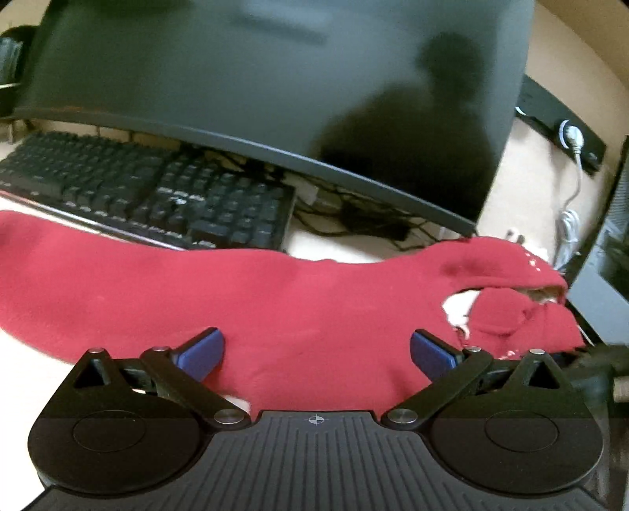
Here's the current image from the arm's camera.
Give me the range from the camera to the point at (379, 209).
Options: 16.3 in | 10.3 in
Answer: 16.3 in
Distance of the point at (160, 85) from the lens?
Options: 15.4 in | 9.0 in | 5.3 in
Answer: 9.0 in
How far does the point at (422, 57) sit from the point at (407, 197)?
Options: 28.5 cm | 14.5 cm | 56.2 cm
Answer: 14.5 cm
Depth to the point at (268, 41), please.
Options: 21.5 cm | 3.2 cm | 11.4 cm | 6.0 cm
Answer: 21.5 cm
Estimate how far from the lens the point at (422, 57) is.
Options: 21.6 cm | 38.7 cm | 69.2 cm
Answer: 21.6 cm
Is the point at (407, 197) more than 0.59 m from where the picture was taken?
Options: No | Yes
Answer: No
